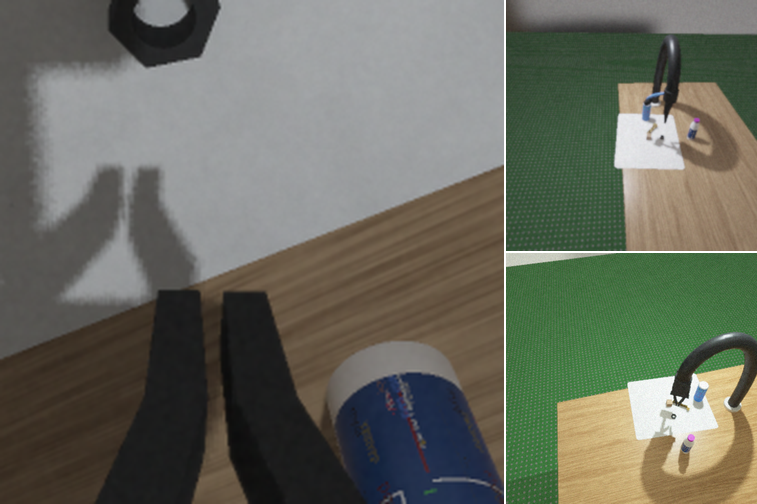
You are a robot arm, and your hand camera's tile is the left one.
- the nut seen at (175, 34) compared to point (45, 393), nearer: nut seen at (175, 34)
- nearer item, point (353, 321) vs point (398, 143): point (398, 143)
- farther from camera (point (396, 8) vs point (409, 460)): point (409, 460)
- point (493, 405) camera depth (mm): 365
